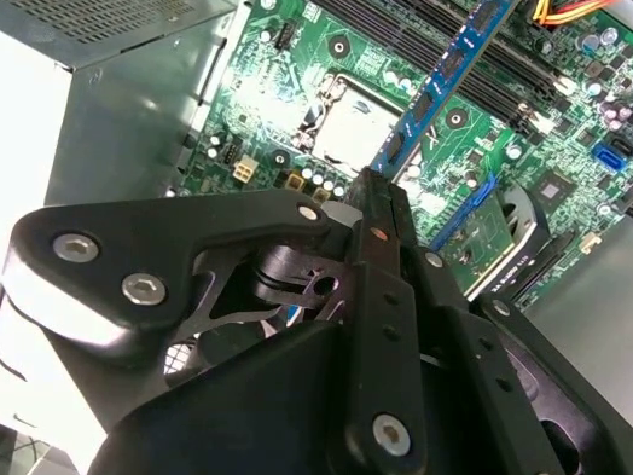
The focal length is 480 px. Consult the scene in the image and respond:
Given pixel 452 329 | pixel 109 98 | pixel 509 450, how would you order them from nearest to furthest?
pixel 509 450 → pixel 452 329 → pixel 109 98

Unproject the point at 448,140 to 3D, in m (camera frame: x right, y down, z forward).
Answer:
(0.076, -0.055, 0.269)

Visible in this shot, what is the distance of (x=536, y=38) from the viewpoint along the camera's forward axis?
9.12 inches

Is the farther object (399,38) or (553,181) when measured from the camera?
(553,181)

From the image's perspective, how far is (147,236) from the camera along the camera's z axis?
0.275 feet

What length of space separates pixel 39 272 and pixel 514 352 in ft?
0.311

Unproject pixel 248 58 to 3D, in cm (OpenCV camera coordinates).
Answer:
(-3.8, -9.9, 26.6)

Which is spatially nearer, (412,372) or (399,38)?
(412,372)

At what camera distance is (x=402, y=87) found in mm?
251

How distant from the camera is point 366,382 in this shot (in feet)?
0.230

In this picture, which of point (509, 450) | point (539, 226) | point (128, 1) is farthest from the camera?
point (539, 226)

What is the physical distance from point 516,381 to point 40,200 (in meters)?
0.153

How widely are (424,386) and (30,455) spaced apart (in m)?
2.303

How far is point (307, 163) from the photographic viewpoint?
0.291m

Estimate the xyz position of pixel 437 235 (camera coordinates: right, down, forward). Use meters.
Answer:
(0.077, -0.002, 0.300)

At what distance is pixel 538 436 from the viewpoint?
73mm

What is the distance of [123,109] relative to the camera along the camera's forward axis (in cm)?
18.5

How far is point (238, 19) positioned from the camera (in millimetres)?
263

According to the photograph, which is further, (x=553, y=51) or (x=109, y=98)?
(x=553, y=51)

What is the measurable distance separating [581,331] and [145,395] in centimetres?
26.9

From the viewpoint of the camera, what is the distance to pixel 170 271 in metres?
0.079
